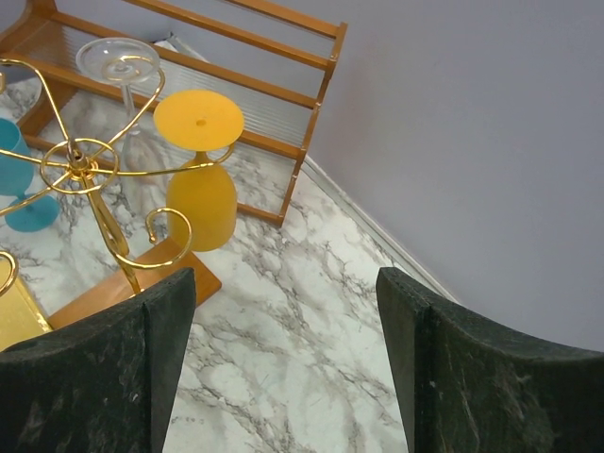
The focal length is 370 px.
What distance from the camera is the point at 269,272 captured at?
2.101 ft

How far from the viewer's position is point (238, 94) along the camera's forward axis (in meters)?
0.75

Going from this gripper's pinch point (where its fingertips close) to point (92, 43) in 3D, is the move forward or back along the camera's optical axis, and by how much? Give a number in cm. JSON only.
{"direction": "forward", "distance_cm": 19.3}

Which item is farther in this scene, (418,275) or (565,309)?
(418,275)

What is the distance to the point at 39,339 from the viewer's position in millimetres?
81

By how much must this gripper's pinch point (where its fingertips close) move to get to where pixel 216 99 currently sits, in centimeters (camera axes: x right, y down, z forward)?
(-7.2, -13.4, 18.5)

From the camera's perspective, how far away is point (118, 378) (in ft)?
0.28

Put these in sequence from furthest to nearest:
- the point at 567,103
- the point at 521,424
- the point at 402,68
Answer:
the point at 402,68 → the point at 567,103 → the point at 521,424

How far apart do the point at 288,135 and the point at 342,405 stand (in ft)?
1.64

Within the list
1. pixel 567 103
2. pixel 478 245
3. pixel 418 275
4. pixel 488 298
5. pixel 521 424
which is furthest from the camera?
pixel 418 275

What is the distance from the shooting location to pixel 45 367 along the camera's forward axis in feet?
0.20

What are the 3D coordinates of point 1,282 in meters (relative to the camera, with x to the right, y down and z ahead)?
(-0.428, 0.077, 0.519)

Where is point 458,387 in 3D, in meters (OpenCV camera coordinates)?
(0.032, 0.033, 0.077)

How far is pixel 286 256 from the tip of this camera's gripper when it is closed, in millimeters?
517

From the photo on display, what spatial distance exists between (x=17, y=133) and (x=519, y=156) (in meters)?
0.67

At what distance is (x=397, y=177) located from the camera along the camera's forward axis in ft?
2.17

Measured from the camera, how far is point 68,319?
0.51 m

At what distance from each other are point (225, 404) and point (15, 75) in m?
0.76

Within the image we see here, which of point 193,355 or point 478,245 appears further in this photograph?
point 478,245

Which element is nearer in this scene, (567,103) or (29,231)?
(567,103)

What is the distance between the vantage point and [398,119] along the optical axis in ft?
1.96

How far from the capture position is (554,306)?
0.57 m

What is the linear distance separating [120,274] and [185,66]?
365mm

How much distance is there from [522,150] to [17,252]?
2.437 ft

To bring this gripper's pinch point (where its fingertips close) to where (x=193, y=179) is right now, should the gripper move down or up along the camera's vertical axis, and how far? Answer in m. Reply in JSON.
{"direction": "up", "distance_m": 0.067}

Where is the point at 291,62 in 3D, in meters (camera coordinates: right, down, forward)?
(-0.023, -0.300, 0.672)

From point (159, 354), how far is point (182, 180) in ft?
0.97
